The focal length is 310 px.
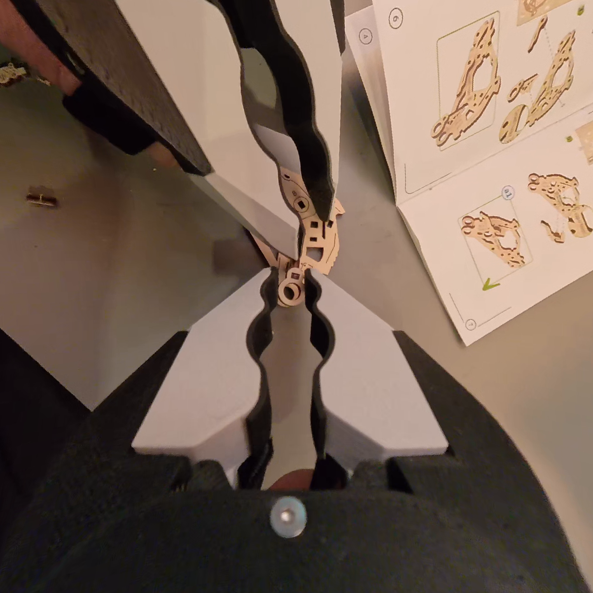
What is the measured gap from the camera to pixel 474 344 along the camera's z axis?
7.15 inches

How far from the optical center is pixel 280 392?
166 millimetres

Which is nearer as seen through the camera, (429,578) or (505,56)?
(429,578)

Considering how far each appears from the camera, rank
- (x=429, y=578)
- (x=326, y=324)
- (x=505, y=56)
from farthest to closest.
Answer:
(x=505, y=56), (x=326, y=324), (x=429, y=578)

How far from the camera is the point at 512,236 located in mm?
182

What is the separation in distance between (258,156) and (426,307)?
0.12 metres

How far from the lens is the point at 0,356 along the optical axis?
0.15m

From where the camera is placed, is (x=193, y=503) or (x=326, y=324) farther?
(x=326, y=324)

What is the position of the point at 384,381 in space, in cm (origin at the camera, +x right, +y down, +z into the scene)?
(2.2, 2.1, 7.8)

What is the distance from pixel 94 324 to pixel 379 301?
14.7 cm

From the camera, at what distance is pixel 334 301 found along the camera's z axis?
108 mm

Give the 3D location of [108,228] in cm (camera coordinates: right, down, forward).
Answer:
(-9.2, -3.3, 15.2)

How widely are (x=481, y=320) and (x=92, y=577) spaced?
195 millimetres

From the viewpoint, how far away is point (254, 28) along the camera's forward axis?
0.10m

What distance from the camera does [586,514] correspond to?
0.20 meters

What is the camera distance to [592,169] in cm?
18.7

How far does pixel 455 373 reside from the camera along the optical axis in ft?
0.59

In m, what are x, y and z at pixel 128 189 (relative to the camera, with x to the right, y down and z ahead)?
(-0.082, -0.052, 0.153)

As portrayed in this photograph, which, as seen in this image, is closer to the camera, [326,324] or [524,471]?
[524,471]

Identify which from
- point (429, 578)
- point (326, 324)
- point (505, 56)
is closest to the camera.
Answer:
point (429, 578)

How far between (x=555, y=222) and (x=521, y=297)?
4.8cm
